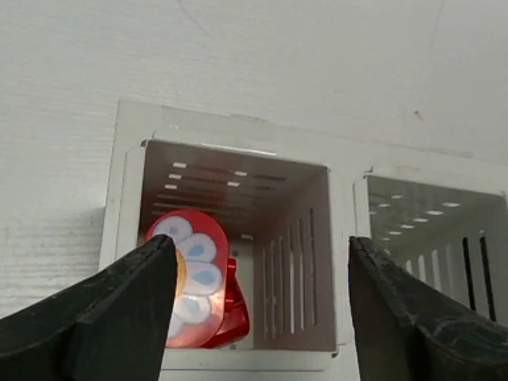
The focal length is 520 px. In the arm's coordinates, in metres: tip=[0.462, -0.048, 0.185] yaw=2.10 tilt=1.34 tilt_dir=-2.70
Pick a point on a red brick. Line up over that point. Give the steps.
Red brick: pixel (197, 297)
Where the gripper would land: (195, 306)
Offset right in the image ≈ 0.000 m
Offset up in the image ≈ 0.004 m
Image right, in the arm's axes = (cos(yaw), sin(yaw)) = (cos(2.10), sin(2.10)) = (-0.505, 0.863)
Image up, in the arm's axes = (-sin(yaw), cos(yaw)) = (-0.863, -0.505)
Move = offset right × image right + offset up × image up = 0.000 × (-0.505, 0.863) + 0.004 × (-0.863, -0.505) = (-0.003, -0.002) m
New position = tip + move = (0.462, -0.048) + (-0.003, -0.002) = (0.459, -0.050) m
Length of the move = √((-0.003)² + (-0.002)²) = 0.004 m
Already lined up (within 0.02 m)? 0.004 < 0.02, so yes
